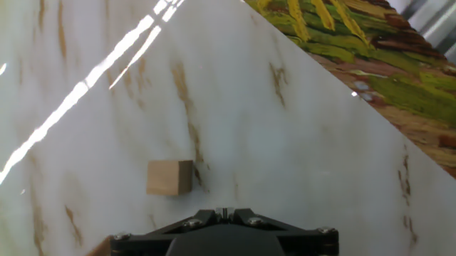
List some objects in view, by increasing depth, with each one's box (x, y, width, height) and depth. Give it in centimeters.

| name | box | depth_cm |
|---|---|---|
| colorful painting | [245, 0, 211, 178] | 28.0 |
| brown wooden block | [147, 160, 46, 36] | 28.3 |

